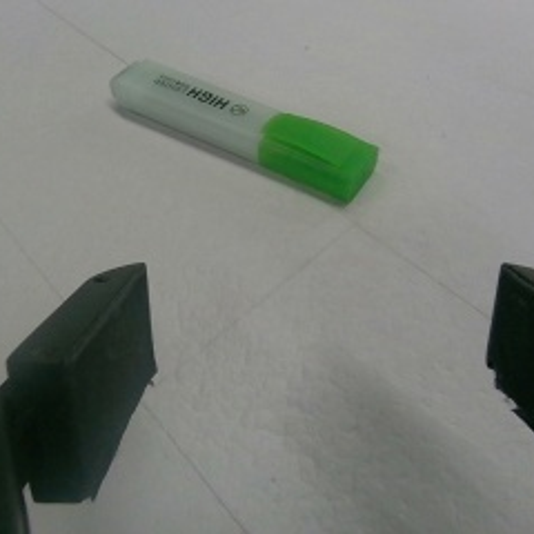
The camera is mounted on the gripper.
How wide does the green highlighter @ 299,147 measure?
0.023 m.

